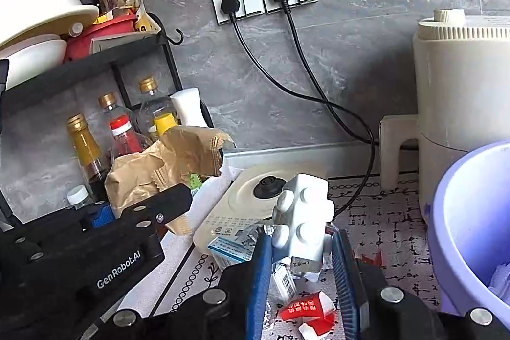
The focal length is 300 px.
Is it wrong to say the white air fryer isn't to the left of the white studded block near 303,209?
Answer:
no
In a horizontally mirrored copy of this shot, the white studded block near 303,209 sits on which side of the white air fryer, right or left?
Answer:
right
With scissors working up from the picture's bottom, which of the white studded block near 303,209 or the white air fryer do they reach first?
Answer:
the white studded block
